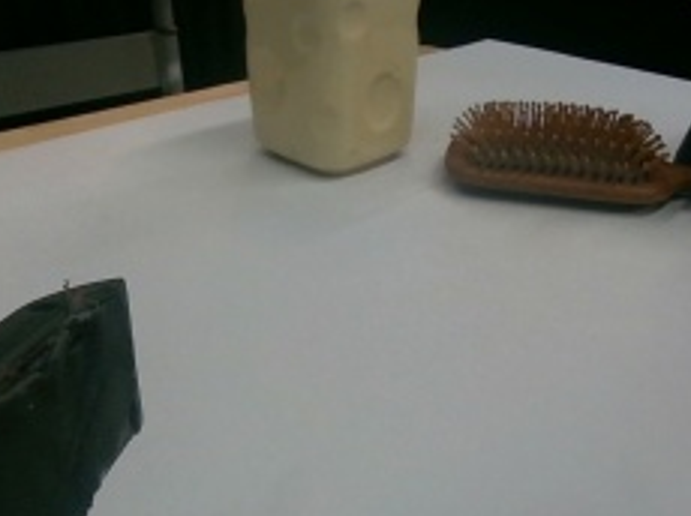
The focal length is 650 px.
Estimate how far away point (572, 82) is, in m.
0.594
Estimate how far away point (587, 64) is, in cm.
65.5
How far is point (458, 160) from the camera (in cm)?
36.8
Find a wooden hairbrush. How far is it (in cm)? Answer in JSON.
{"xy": [566, 151], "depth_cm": 35.5}
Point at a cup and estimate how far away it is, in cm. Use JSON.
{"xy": [328, 4], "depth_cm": 33.4}
